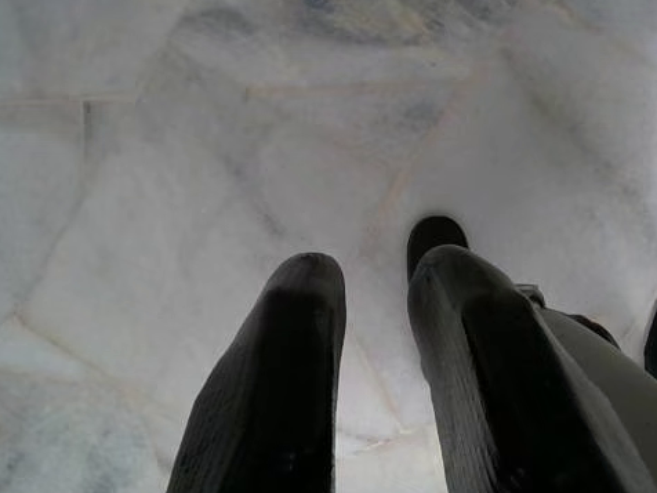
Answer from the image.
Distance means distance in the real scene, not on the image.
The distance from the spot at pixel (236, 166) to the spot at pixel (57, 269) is 264 mm.
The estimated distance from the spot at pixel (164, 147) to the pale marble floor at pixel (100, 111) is 95 mm.
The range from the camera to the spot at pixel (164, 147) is 685 mm.
